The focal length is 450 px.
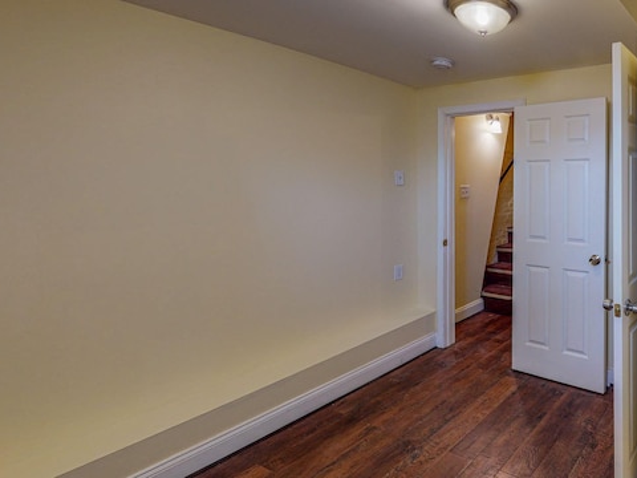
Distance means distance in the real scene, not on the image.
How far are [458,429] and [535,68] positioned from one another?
98.4 inches

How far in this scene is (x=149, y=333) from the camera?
2206 millimetres

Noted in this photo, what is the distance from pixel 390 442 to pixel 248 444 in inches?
30.7

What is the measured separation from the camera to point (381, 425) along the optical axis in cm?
264

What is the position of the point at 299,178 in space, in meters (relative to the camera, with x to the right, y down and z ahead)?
(-0.13, -0.39, 2.91)

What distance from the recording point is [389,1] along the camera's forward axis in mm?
2050

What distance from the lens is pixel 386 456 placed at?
91.7 inches

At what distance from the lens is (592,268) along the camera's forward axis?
9.94ft

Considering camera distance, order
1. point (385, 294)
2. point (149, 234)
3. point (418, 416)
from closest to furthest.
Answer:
point (149, 234) → point (418, 416) → point (385, 294)

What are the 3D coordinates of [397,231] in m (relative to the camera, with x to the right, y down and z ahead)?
(0.67, -0.06, 3.78)

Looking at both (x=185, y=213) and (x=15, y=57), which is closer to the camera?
(x=15, y=57)

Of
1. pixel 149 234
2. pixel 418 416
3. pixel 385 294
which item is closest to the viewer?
pixel 149 234

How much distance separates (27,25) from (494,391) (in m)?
3.32

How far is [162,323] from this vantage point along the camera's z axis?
2255mm

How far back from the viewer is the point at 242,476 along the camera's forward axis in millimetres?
2167

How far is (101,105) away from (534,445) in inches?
109

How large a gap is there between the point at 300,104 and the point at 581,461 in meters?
2.55

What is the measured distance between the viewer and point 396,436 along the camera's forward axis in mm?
2523

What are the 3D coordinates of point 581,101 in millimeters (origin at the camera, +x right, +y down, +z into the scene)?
(1757, -916, 2976)

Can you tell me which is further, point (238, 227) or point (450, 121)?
point (450, 121)

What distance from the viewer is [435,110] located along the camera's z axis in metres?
3.80

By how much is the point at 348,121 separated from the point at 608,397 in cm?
258

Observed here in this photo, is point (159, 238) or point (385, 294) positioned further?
point (385, 294)
